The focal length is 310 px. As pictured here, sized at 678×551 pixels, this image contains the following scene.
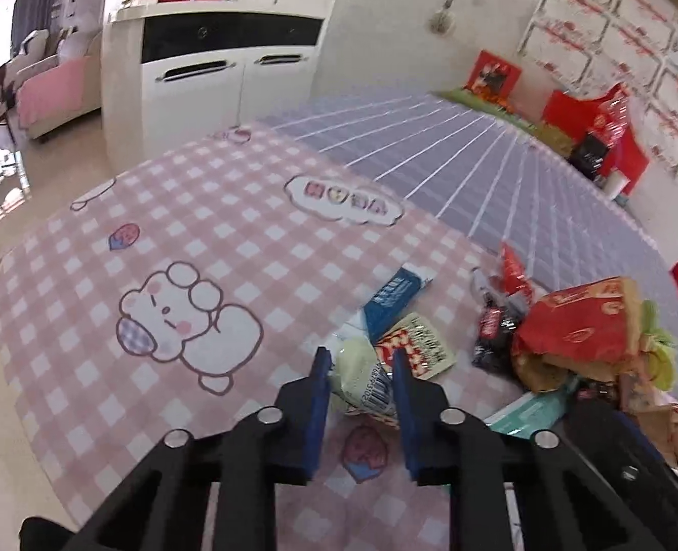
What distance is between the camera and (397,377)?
0.102 meters

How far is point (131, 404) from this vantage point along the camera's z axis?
11.0 cm

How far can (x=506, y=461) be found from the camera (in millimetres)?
60

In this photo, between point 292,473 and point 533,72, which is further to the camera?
point 533,72

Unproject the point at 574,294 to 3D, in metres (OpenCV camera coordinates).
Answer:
(0.179, 0.014, 0.189)

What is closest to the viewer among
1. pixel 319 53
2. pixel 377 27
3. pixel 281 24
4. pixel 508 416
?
pixel 508 416

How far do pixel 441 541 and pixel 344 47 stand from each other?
158.7cm

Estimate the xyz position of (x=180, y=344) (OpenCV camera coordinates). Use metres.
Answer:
(-0.078, 0.033, 0.137)

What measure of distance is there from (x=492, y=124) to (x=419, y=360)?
0.746m

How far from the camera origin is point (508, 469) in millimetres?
60

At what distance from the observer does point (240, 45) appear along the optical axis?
86.6cm

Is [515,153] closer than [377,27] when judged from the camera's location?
Yes

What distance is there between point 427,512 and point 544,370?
0.112 meters

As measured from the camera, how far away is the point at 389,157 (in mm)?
332

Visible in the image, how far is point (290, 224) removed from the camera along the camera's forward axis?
0.706 ft

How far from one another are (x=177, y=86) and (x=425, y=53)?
3.131 ft

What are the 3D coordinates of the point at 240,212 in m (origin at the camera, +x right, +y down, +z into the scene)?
(-0.070, -0.044, 0.211)

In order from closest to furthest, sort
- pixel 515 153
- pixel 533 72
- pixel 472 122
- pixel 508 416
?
1. pixel 508 416
2. pixel 515 153
3. pixel 472 122
4. pixel 533 72

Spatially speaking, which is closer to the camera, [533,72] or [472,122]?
[472,122]

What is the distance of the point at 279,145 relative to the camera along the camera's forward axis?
292 millimetres

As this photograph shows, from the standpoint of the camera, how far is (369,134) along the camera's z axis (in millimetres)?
369

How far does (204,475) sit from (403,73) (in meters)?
1.428

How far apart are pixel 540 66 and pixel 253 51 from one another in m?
1.091
